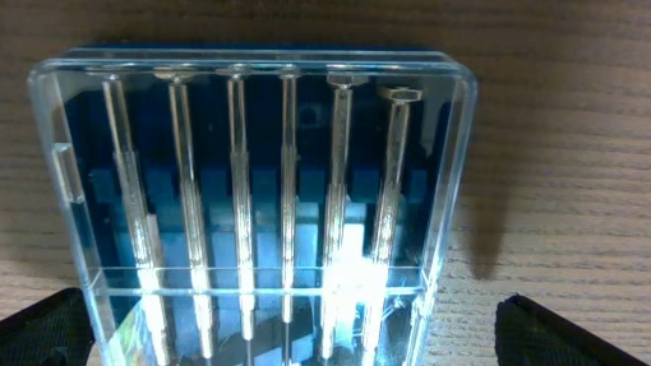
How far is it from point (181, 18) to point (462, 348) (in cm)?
10.9

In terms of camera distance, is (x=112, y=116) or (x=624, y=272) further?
(x=624, y=272)

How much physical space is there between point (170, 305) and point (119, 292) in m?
0.011

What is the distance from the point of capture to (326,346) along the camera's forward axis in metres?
0.098

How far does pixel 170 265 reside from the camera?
3.34 inches

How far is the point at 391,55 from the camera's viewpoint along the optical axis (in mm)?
72

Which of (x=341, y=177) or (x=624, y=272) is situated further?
(x=624, y=272)

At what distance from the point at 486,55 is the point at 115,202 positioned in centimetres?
7.7

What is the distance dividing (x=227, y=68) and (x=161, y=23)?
19 millimetres

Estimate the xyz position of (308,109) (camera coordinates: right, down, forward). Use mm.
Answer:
(-3, -13, 73)

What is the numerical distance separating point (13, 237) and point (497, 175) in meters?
0.111

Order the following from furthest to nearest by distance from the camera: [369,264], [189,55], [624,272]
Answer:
1. [624,272]
2. [369,264]
3. [189,55]

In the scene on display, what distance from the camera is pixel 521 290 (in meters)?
0.110

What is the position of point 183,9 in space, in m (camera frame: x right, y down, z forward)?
(-0.026, -0.031, 0.072)

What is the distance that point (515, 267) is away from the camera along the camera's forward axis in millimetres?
107

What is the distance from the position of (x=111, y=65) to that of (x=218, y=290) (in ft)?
0.163

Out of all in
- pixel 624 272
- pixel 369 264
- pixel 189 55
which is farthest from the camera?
pixel 624 272

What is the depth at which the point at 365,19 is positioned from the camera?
7.6 cm

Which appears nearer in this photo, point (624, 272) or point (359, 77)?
point (359, 77)

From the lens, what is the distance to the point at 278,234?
84 millimetres

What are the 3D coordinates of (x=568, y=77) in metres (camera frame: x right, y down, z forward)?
(0.048, -0.021, 0.085)

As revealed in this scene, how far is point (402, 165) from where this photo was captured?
80mm

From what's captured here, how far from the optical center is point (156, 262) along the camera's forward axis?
8.4 centimetres
